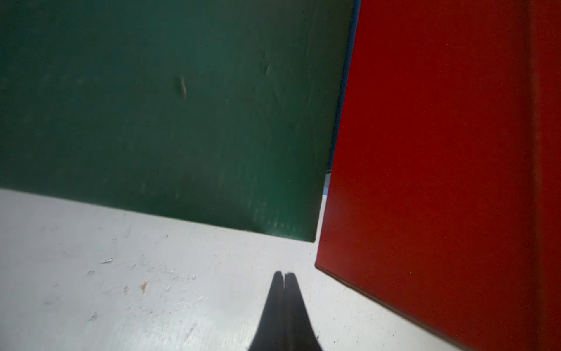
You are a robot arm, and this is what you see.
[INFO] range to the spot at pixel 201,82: 9.1 cm
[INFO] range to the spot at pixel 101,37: 7.4 cm
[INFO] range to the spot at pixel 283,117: 11.1 cm
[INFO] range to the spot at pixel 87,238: 15.4 cm
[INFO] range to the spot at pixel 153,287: 17.1 cm
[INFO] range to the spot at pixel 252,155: 10.1 cm
